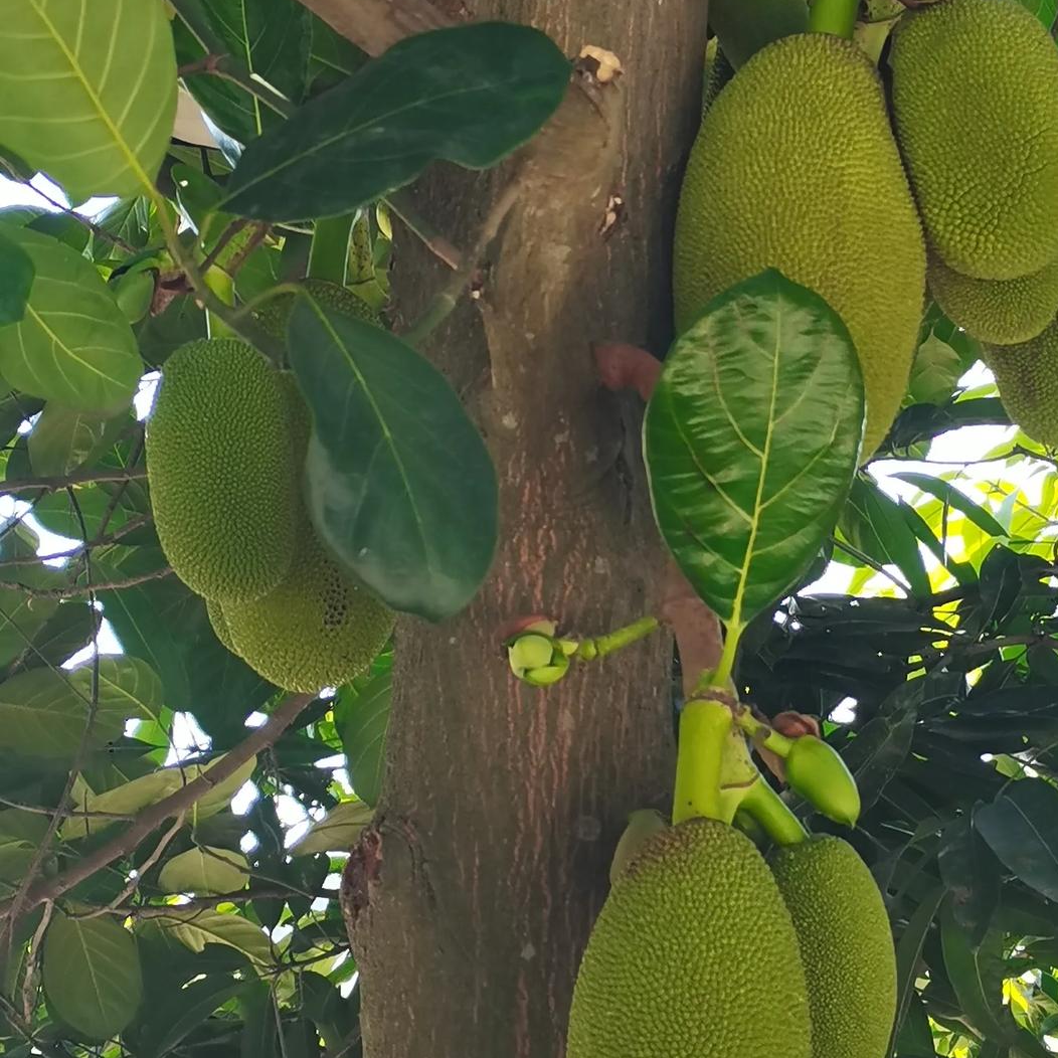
Pixel <838, 906> lies at roughly 1.58 metres from the camera.
The green leaf @ <754, 442> lies at roughly 1.47 metres from the camera.
Pixel <625, 967> lies at roughly 1.44 metres from the camera.
Pixel <308, 610> lies at roughly 1.80 metres from the camera.
